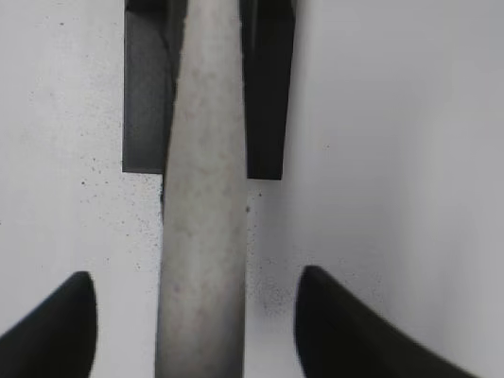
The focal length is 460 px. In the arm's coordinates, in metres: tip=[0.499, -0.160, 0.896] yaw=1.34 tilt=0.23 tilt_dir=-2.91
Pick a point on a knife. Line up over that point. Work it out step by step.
Knife: at (201, 237)
Where the gripper would land: (198, 306)
Gap right in the image ≈ 0.003 m
Gap up in the image ≈ 0.027 m
Image right, in the arm's axes = (cos(yaw), sin(yaw)) = (cos(1.34), sin(1.34)) = (0.229, 0.973)
Image up, in the arm's axes = (-sin(yaw), cos(yaw)) = (-0.973, 0.229)
Move = gap right * image right + gap up * image up = 0.003 * (0.229, 0.973) + 0.027 * (-0.973, 0.229) = (-0.026, 0.009) m
Goal = tip + move = (0.499, -0.160) + (-0.026, 0.009) = (0.473, -0.151) m
Length of the move = sqrt((-0.026)^2 + 0.009^2) = 0.028 m
Already lined up (within 0.02 m)? 0.028 >= 0.02, so no
